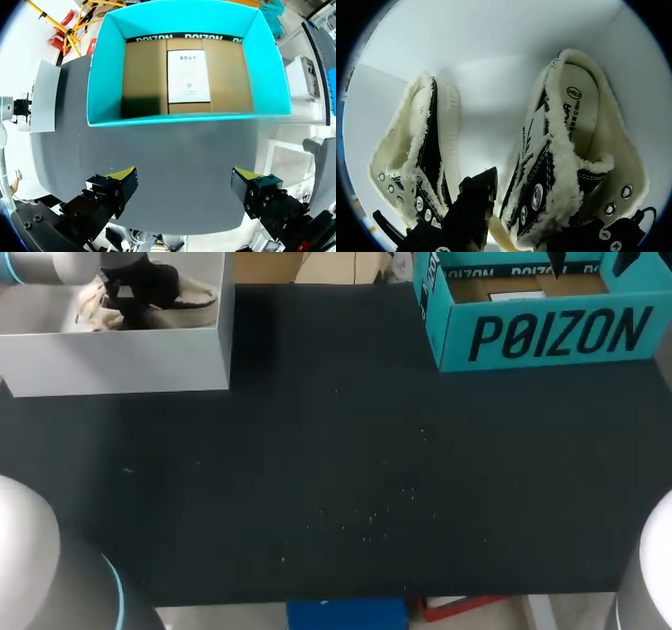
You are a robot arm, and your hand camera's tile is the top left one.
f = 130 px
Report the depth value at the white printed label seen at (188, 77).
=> 34.4 cm
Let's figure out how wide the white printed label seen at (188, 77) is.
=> 11.2 cm
